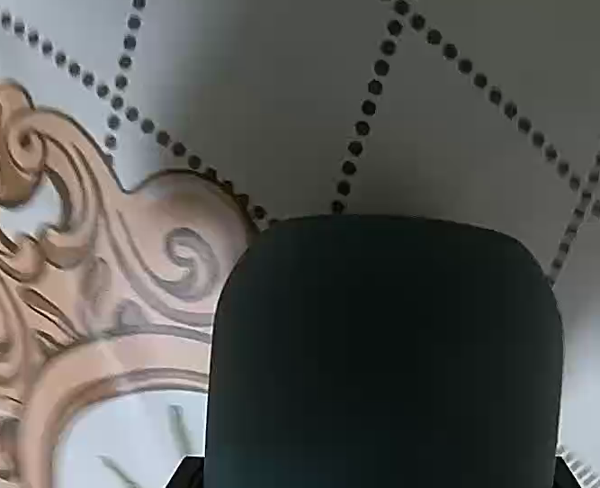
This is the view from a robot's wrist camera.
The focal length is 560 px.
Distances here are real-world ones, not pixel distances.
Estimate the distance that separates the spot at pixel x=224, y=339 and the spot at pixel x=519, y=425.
approx 5.1 cm
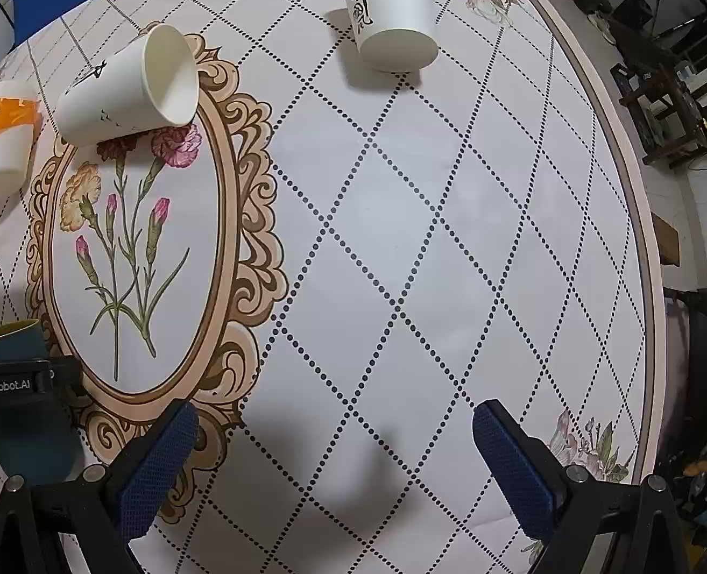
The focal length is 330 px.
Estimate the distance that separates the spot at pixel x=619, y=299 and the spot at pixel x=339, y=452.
approx 25.1 cm
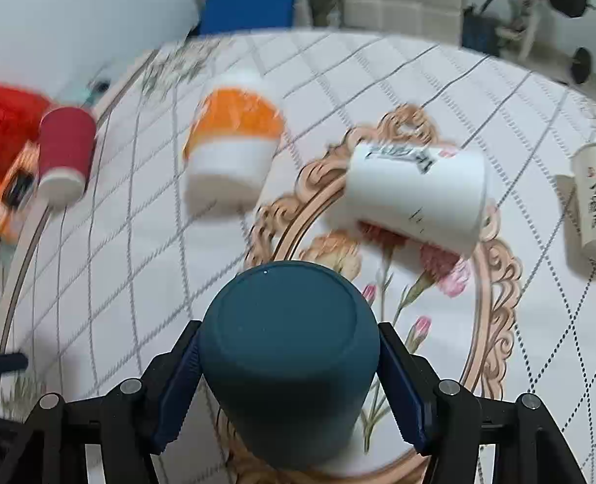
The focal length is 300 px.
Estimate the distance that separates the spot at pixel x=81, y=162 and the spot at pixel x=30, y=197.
approx 12.3 cm
